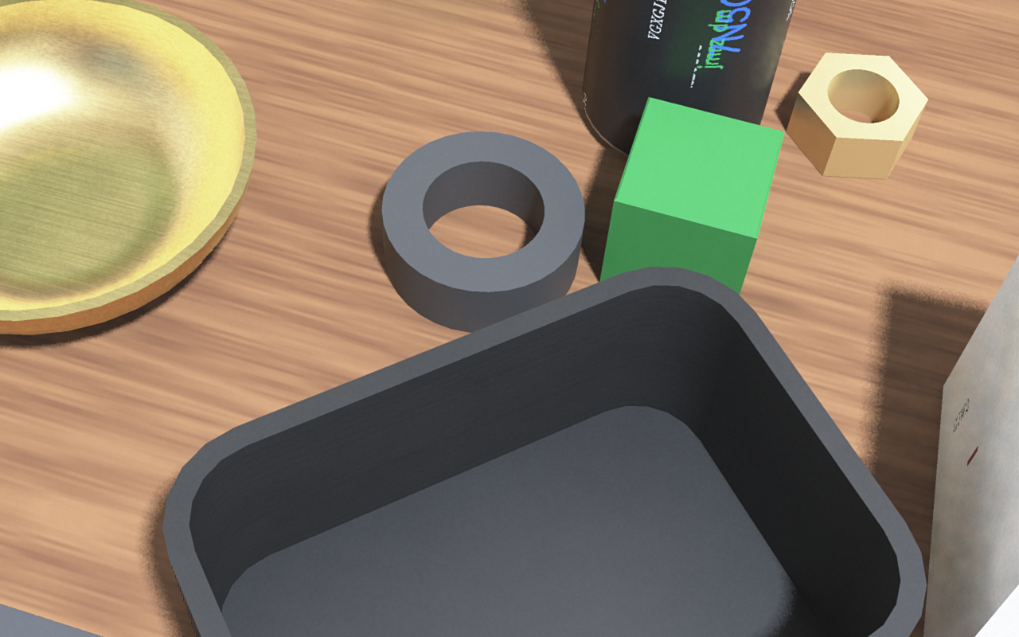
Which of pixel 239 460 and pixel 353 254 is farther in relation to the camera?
pixel 353 254

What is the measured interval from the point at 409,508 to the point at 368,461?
0.027 metres

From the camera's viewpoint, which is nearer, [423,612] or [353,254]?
[423,612]

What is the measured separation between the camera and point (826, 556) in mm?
323

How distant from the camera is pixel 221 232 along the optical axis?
0.364 metres

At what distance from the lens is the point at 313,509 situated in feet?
1.099

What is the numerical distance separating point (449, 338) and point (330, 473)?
0.068 meters

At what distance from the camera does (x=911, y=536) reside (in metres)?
0.294

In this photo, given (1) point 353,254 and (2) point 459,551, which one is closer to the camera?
(2) point 459,551

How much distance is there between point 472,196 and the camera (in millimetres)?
403

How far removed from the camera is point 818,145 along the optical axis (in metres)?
0.415

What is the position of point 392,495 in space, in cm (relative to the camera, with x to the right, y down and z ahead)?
(-2.8, 4.2, 34.9)

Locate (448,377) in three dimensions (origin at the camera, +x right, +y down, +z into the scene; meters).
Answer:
(-0.013, 0.013, 0.316)

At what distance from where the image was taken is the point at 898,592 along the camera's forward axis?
288mm

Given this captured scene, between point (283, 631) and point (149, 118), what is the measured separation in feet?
0.513

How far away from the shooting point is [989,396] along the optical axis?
1.085 ft

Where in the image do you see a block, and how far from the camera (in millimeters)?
[692, 193], 366 millimeters

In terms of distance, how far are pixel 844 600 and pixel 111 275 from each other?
20.2 centimetres
